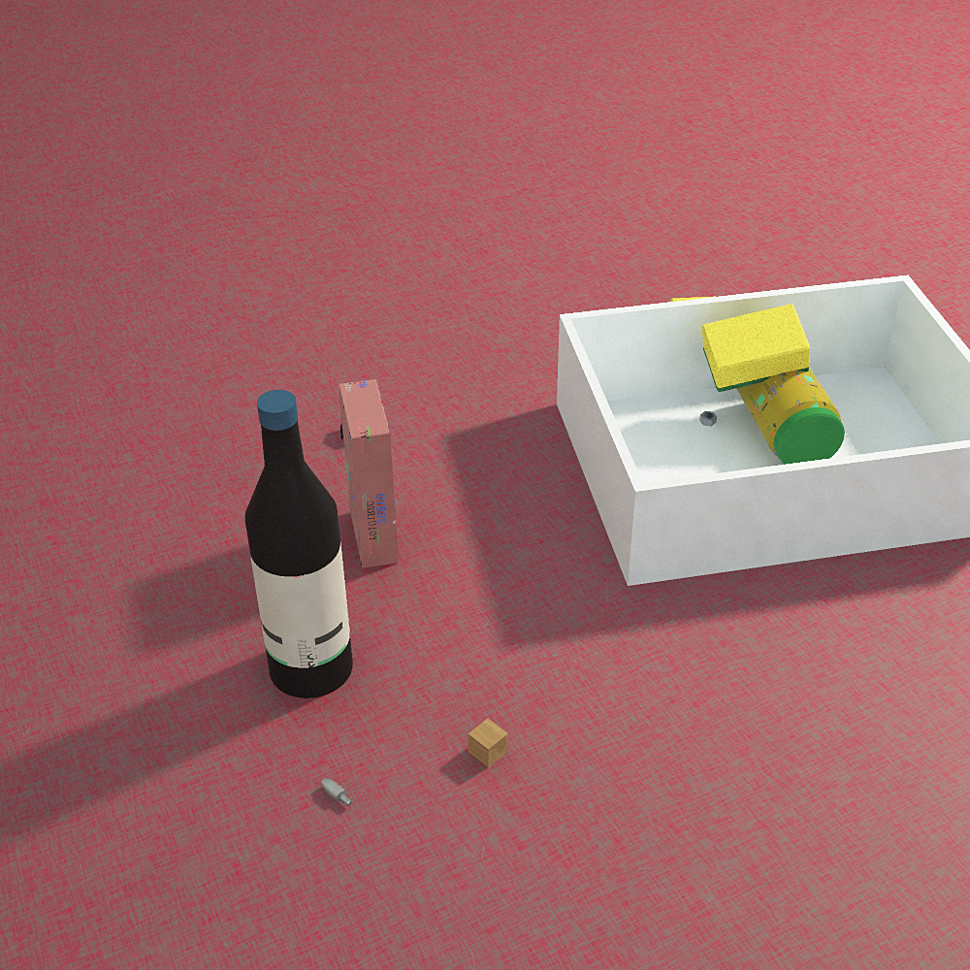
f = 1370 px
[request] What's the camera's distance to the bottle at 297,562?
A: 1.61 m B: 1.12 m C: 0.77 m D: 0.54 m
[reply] B
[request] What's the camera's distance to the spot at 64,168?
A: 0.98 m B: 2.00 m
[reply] B
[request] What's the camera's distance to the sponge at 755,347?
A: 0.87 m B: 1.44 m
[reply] B
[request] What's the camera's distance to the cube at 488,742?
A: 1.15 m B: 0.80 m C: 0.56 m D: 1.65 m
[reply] A
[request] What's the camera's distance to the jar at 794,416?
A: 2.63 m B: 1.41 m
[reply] B
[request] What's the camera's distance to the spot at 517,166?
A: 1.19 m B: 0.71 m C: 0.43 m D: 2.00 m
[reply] D
